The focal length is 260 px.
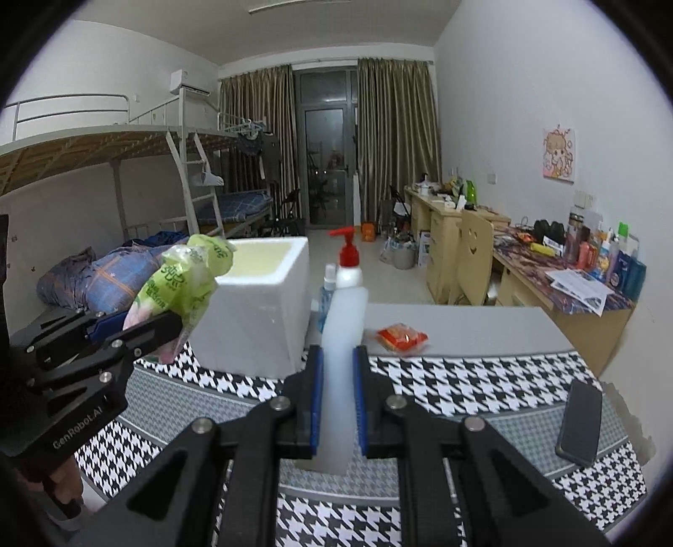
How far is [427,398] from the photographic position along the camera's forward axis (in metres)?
0.317

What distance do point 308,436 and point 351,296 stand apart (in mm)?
94

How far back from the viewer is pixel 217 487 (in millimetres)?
53

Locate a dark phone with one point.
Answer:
[581, 421]

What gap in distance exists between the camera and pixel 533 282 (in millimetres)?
623

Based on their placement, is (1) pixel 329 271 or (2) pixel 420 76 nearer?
(1) pixel 329 271

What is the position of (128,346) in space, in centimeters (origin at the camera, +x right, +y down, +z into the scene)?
(-11.1, 3.2, 10.1)

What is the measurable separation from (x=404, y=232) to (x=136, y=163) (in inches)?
120.84

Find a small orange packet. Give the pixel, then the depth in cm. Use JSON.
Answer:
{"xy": [402, 337], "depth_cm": 40.5}

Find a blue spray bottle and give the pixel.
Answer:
[327, 290]

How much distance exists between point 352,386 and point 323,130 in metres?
4.068

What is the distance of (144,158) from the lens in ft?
6.537

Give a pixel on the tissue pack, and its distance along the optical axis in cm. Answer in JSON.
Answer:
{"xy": [189, 282], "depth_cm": 13.3}

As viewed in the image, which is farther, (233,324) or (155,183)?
(155,183)

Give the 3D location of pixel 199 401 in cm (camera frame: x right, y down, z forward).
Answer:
(-20.0, 16.6, 30.9)

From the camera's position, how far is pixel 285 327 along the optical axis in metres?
0.313

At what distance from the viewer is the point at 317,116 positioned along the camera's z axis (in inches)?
129.57

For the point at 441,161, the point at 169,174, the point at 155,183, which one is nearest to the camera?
the point at 155,183

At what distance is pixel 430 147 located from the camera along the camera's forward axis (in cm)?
312.9

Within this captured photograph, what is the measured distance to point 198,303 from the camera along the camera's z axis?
14.6 centimetres

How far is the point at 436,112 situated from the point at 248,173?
3000 millimetres

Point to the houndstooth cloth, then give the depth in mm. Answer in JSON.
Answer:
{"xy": [463, 379], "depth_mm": 340}

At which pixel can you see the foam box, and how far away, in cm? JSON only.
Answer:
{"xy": [257, 303], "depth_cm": 29.7}
